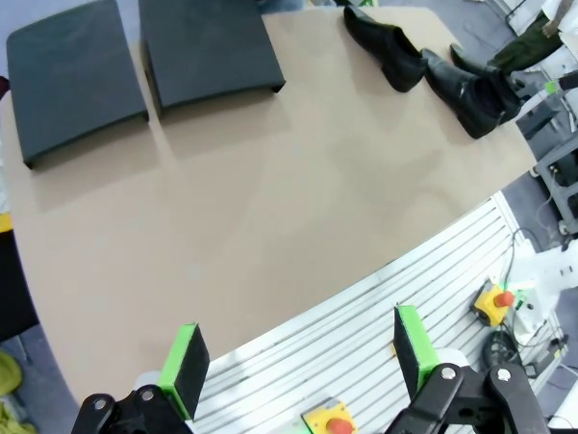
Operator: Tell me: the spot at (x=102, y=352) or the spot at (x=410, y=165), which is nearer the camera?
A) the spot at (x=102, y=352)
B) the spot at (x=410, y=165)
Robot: A
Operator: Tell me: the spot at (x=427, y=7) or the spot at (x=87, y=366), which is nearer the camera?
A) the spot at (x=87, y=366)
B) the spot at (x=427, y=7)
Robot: A
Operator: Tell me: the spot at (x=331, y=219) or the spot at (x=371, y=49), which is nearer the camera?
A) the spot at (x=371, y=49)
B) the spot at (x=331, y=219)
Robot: B
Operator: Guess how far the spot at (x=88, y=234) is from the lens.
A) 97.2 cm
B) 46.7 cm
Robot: B
